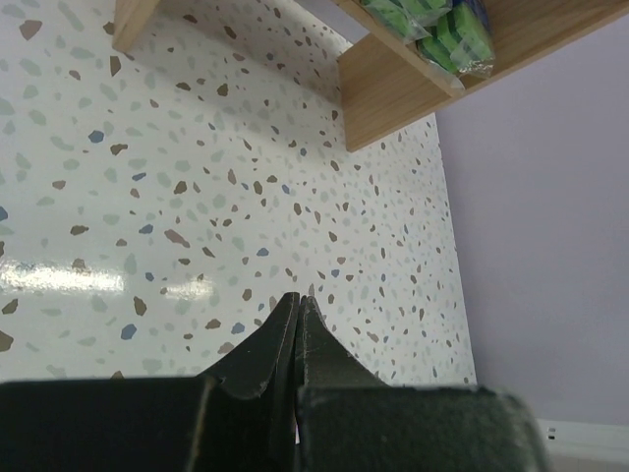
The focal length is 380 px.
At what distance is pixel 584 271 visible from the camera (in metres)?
0.732

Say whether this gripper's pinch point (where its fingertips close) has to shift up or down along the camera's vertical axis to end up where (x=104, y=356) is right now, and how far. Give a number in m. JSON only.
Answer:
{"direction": "down", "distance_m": 0.081}

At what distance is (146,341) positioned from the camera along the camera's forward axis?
0.369 metres

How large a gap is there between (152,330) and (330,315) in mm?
254

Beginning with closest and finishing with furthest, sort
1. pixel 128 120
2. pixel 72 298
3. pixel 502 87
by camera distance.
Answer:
pixel 72 298 < pixel 128 120 < pixel 502 87

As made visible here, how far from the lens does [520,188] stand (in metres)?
0.838

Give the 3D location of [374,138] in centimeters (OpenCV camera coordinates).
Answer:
(9.1, -16.9, 64.2)

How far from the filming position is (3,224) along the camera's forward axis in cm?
31.1

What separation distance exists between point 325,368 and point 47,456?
5.6 cm

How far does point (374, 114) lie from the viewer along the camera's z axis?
64.5cm

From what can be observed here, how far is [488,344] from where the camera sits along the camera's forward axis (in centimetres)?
84.1

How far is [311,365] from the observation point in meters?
0.082

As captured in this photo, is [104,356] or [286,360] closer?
[286,360]

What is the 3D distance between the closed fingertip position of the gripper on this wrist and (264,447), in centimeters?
9.2

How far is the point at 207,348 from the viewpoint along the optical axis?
411mm

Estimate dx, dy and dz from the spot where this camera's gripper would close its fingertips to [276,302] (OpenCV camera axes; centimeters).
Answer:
(-4.8, 5.6, 34.2)

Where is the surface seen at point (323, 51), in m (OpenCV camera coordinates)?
(0.006, -0.343, 0.698)

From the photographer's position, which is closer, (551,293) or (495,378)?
(551,293)

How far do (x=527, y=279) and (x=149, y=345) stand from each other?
743 millimetres

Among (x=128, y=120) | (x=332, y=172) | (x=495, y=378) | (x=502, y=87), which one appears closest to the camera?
(x=128, y=120)

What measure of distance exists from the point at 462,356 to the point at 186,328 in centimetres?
60.9

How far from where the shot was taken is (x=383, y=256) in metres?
0.682

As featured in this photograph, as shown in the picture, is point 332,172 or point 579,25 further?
point 332,172

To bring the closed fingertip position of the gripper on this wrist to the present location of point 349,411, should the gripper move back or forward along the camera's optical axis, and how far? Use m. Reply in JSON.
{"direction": "back", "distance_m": 0.116}

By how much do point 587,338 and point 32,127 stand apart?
2.949 ft

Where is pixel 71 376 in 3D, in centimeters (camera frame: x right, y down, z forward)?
(-21.1, 11.6, 32.0)

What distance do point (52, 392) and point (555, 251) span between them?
0.894 metres
